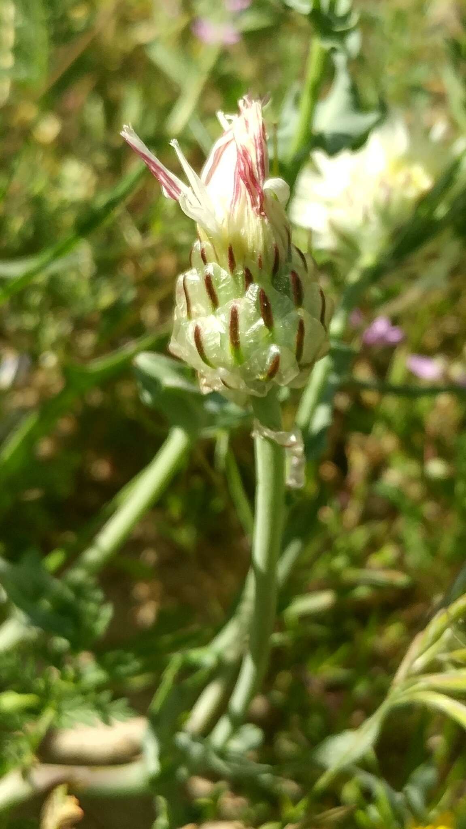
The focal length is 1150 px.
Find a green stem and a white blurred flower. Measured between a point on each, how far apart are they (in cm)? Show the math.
Green stem: pixel (260, 568), depth ≈ 12.3 cm
White blurred flower: pixel (367, 189), depth ≈ 16.1 cm
Offset across the image ≈ 5.1 cm
Depth offset = 16.1 - 12.3 = 3.8 cm
Straight-line distance = √(offset across the image² + depth offset²) = √(5.1² + 3.8²) = 6.4 cm
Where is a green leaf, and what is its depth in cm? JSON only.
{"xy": [182, 395], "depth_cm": 14.3}
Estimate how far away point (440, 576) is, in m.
0.195
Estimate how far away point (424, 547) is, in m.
0.192
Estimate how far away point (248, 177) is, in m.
0.099
